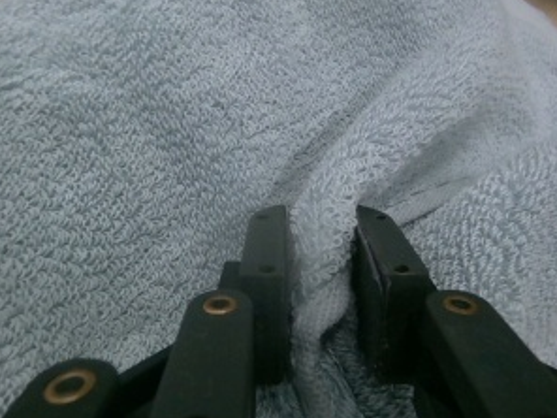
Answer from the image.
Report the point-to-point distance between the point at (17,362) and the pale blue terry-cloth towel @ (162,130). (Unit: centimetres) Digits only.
6.7
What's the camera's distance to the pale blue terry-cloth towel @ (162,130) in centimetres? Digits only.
11.7
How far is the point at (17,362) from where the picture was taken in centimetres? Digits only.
8.5
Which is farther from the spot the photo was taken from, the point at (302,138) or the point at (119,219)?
point at (302,138)
